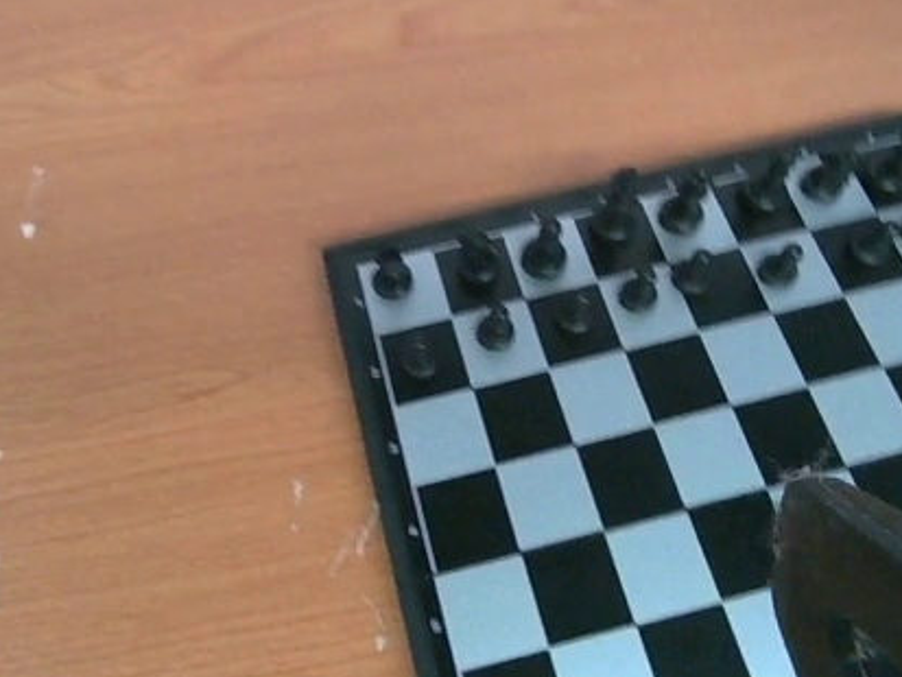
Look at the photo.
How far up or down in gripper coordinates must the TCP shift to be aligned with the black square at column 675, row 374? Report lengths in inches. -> down by 4.9
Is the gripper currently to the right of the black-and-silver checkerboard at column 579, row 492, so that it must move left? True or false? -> false
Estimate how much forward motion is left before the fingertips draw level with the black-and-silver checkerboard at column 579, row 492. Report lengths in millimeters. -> 175
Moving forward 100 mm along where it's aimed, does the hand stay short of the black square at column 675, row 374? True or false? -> true
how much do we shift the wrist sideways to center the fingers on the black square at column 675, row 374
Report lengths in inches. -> right by 4.6
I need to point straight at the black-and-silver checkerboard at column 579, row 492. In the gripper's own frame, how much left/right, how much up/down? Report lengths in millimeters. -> right by 75, then down by 153
